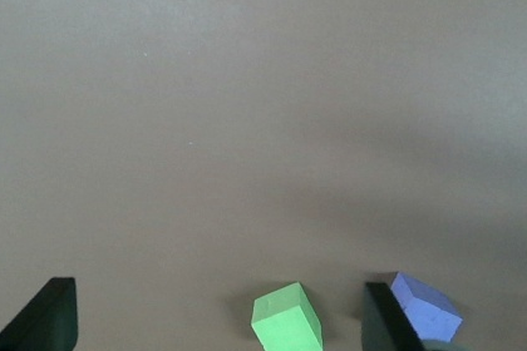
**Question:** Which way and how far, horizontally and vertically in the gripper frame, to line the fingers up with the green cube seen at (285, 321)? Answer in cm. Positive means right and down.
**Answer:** 4.7, 18.7

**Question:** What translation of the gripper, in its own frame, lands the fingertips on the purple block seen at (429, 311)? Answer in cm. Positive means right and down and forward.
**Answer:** 20.3, 17.3, 34.6

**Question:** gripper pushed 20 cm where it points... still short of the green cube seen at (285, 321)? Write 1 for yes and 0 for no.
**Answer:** 1

